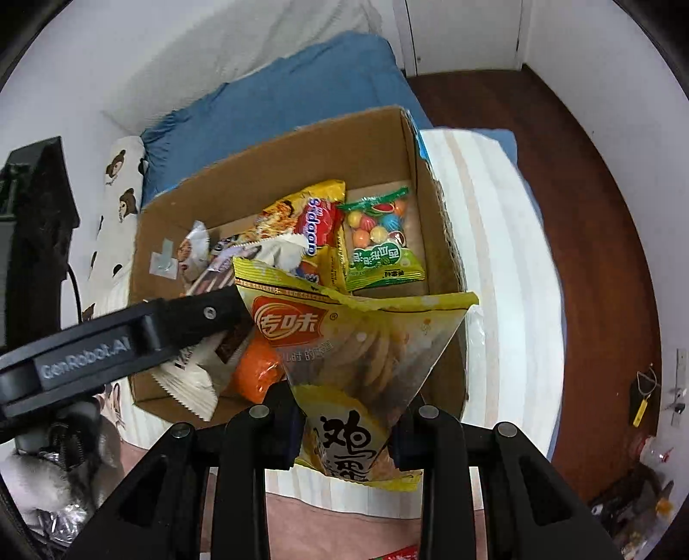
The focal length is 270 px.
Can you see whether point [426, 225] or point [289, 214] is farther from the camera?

point [289, 214]

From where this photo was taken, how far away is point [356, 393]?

0.077m

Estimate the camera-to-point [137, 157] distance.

0.842m

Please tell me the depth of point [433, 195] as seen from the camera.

0.174m

